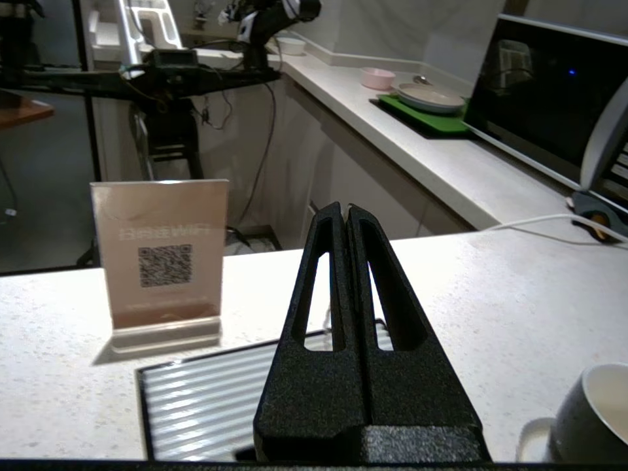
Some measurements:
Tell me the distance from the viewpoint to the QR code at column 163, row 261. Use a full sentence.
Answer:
The QR code at column 163, row 261 has a depth from the camera of 36.7cm.
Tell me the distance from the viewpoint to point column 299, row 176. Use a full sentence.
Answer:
Point column 299, row 176 has a depth from the camera of 160.9cm.
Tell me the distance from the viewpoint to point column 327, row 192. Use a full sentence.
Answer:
Point column 327, row 192 has a depth from the camera of 140.4cm.
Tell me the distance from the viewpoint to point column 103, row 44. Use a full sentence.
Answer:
Point column 103, row 44 has a depth from the camera of 138.7cm.
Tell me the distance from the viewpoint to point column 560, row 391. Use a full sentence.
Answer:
Point column 560, row 391 has a depth from the camera of 42.1cm.
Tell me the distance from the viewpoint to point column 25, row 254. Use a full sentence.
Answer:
Point column 25, row 254 has a depth from the camera of 168.7cm.
